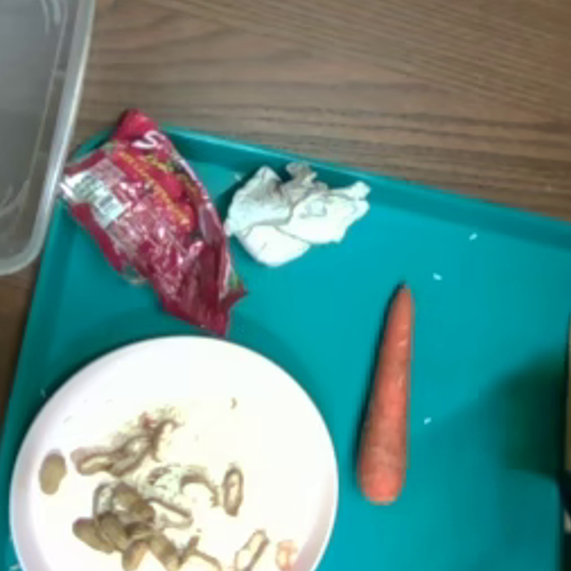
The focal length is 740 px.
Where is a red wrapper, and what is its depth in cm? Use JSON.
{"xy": [134, 192], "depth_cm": 40.7}
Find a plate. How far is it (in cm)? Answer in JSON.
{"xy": [199, 380], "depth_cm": 42.8}
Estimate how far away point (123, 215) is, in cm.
41.0
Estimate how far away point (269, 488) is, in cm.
43.8
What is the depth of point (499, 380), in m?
0.478
